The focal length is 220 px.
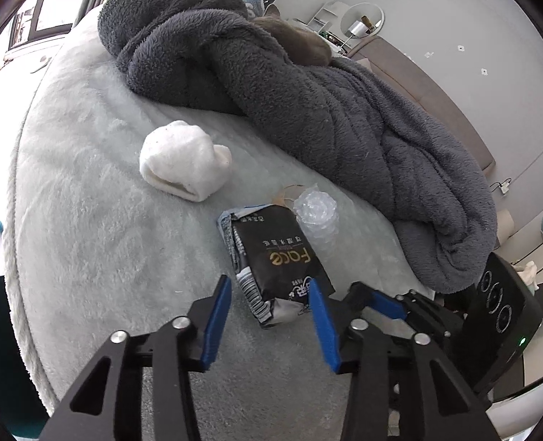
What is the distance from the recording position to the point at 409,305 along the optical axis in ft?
0.525

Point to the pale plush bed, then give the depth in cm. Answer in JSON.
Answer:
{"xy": [92, 239], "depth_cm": 9.8}

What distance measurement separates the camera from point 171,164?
0.126m

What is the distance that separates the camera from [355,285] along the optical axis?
0.174 meters

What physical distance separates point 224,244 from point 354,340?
0.350ft

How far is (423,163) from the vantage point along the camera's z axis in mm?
323

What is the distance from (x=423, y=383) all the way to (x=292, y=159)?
289mm

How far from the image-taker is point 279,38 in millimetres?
274

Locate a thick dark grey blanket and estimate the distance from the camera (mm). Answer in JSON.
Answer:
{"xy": [326, 105], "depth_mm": 267}

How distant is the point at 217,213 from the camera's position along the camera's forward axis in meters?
0.164

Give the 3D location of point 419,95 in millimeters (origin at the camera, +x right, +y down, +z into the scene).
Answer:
(1196, -1021, 1274)

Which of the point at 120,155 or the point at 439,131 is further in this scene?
the point at 439,131

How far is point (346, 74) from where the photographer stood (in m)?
0.358

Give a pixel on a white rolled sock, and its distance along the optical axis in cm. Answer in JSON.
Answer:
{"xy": [186, 163], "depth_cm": 12.9}

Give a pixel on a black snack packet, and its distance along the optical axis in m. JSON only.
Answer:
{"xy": [276, 264], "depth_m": 0.125}

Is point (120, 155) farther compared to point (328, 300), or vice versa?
point (120, 155)

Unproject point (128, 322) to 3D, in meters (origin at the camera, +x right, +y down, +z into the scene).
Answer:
(-0.074, 0.052, 0.087)

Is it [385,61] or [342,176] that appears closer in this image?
[342,176]

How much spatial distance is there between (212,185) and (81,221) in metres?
0.094

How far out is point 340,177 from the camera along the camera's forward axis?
0.322 metres

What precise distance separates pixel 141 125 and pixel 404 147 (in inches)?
16.61
